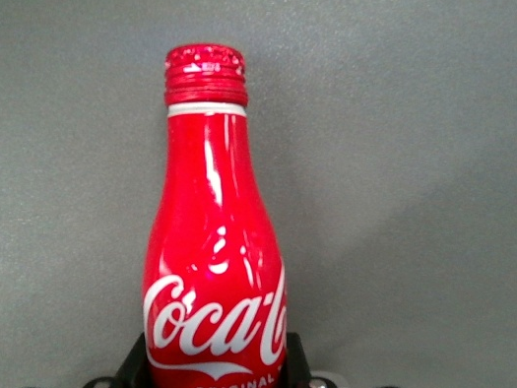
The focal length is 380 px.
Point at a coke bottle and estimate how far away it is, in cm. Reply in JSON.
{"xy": [213, 284], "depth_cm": 11.4}
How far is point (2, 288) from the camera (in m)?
0.165
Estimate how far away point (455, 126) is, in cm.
16.0
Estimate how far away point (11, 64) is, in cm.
15.4
